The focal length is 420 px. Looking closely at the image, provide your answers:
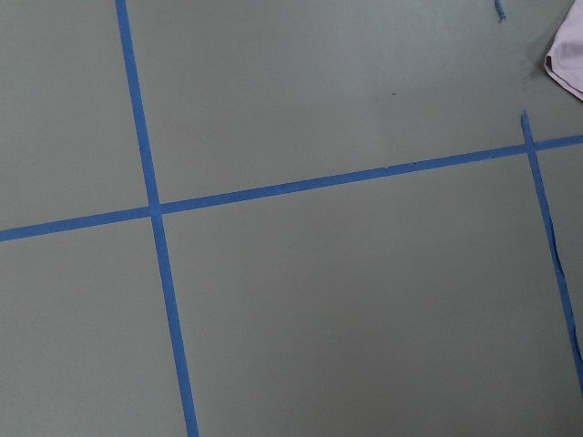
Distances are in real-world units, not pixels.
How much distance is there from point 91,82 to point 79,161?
0.078 metres

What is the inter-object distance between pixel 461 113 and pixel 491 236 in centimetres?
13.6

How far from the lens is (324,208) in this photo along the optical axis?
1.401 feet

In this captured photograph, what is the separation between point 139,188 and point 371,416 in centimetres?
31.5

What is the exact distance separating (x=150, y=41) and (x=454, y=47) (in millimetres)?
320

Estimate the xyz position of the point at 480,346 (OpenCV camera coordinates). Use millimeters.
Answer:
(194, 129, 436)

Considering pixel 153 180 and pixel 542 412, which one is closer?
pixel 153 180

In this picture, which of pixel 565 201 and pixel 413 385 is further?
pixel 565 201

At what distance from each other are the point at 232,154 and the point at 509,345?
34.6 cm

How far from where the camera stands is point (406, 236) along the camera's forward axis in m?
0.436

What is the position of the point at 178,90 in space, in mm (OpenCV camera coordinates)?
(-112, -129, 418)

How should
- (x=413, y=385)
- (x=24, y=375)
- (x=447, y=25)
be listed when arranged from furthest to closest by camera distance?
(x=447, y=25) > (x=413, y=385) > (x=24, y=375)

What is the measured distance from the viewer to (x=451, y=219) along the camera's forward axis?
0.444 meters

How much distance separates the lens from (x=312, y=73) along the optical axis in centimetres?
43.8

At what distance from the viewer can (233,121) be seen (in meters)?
0.422

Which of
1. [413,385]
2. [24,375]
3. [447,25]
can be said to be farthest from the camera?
[447,25]

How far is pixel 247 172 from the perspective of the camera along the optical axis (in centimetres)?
42.0

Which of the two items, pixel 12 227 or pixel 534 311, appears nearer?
pixel 12 227

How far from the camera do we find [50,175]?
1.294 feet

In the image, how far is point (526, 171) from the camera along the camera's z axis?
461 millimetres

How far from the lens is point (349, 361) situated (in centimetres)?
41.7

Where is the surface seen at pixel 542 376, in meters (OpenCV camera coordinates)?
(0.262, 0.163, 0.442)

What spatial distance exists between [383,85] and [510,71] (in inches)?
5.85
